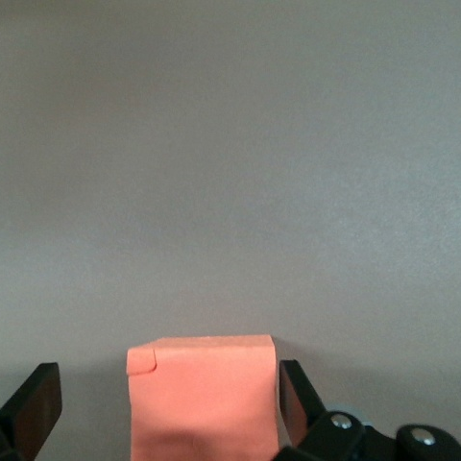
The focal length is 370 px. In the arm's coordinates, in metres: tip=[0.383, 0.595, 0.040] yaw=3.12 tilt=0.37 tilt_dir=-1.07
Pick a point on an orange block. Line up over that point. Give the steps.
Orange block: pixel (203, 393)
Where the gripper would land: (170, 367)
Gap right in the image ≈ 0.017 m
Gap up in the image ≈ -0.007 m
Image right, in the arm's axes = (cos(yaw), sin(yaw)) = (cos(3.12), sin(3.12)) = (-1.000, 0.022)
Image up, in the arm's axes = (-sin(yaw), cos(yaw)) = (-0.022, -1.000)
Move = gap right · image right + gap up · image up = 0.017 · (-1.000, 0.022) + (-0.007) · (-0.022, -1.000) = (-0.017, 0.007) m
New position = tip + move = (0.383, 0.595) + (-0.017, 0.007) = (0.366, 0.602) m
Distance to move = √((-0.017)² + 0.007²) = 0.018 m
Lined up before the move (within 0.02 m)? 0.018 < 0.02, so yes
